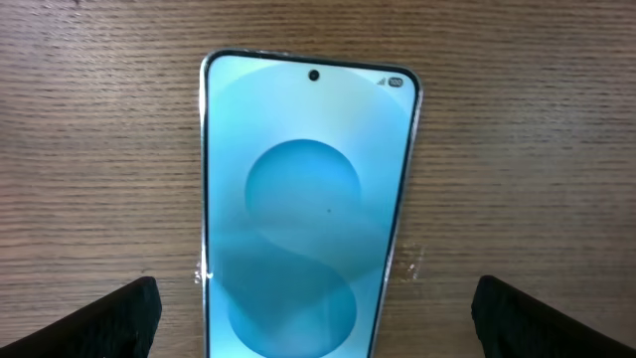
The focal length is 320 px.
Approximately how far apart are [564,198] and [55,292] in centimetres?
21.6

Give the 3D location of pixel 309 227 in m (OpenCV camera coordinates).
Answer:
(-0.003, 0.018, 0.125)

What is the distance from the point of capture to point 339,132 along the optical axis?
111 mm

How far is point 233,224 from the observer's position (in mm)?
124

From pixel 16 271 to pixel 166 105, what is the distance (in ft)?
0.310

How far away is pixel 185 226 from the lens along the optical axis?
0.127 meters

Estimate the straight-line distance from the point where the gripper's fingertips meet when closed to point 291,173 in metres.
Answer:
0.044

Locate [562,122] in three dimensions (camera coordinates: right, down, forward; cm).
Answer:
(9.5, -2.2, 12.4)

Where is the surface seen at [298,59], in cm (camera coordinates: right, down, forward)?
(-0.7, -4.1, 11.0)

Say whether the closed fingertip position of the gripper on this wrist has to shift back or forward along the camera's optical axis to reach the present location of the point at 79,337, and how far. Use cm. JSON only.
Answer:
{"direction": "back", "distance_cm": 3.2}

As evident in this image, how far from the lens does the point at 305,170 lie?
0.388 ft

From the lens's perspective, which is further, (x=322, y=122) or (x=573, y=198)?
(x=573, y=198)

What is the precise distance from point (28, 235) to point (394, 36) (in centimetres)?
15.8

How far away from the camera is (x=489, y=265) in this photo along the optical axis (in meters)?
0.140

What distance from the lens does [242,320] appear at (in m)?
0.137

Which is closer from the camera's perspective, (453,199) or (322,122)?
(322,122)

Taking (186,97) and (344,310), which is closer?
(186,97)

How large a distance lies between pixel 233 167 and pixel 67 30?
0.070 m

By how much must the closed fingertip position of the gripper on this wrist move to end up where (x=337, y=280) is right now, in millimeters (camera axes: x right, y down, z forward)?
(9, 8, 37)

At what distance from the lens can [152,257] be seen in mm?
130

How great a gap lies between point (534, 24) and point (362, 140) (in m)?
0.073

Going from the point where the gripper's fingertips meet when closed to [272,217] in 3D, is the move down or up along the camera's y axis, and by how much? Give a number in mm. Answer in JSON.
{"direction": "up", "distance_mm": 19}

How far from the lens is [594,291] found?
5.80 inches

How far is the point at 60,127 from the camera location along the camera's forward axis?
0.375ft

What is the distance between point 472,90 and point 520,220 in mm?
59
